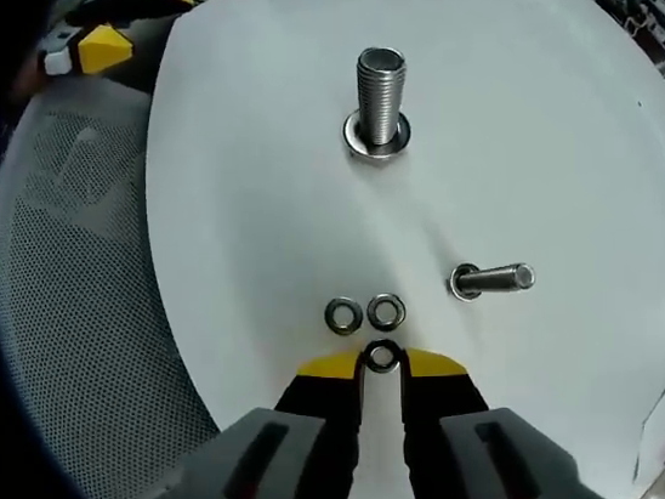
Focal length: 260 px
| which farther the surface at (411, 83) vs the surface at (409, 299) | The surface at (411, 83). |
| the surface at (345, 107) depth | 5.9 in. |
| distance camera to the surface at (324, 174) | 5.7 in. |
| the surface at (251, 192) distance from lens | 5.9 in. |
| the surface at (403, 26) depth (from camera) | 6.3 in. |
| depth of the surface at (203, 285) | 5.7 in. |
| Euclidean the surface at (324, 174)–the surface at (411, 83) | 3.7 in. |
| 3D dist the surface at (409, 299) to the surface at (345, 107) | 5.0 in. |
